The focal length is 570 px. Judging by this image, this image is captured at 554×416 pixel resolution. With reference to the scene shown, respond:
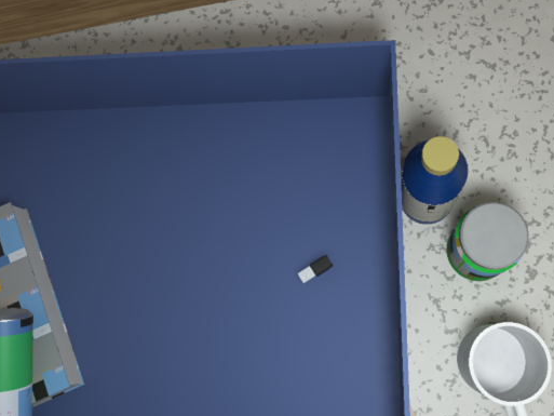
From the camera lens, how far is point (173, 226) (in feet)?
2.152

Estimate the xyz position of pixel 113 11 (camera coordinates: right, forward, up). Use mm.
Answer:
(-450, 1685, 549)

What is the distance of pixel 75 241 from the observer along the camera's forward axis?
2.207 ft

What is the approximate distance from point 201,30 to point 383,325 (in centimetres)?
40.8

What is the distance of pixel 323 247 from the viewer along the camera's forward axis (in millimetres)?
620

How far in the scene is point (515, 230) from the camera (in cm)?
49.3

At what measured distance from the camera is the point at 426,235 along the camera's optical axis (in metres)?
0.606

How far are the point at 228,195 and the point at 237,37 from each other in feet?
0.636

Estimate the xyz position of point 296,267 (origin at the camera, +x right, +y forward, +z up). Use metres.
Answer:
(0.022, 0.621, -0.064)

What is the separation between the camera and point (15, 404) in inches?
23.17

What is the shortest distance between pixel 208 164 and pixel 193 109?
0.230ft

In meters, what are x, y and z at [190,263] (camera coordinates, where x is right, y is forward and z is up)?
(-0.093, 0.643, -0.061)

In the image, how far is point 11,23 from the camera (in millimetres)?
1733

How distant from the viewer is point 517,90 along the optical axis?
623mm

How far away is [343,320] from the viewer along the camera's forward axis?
599mm
